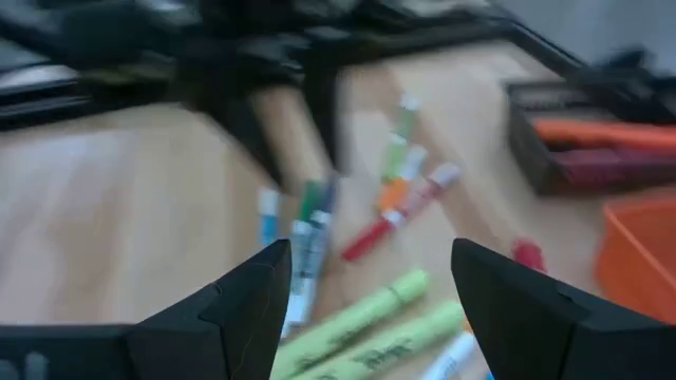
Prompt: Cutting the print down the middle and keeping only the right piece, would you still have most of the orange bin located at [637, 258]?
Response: yes

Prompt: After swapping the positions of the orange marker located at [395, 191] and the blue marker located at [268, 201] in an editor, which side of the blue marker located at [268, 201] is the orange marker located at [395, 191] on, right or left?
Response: left

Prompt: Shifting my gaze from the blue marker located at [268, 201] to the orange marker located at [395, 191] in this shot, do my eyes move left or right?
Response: right

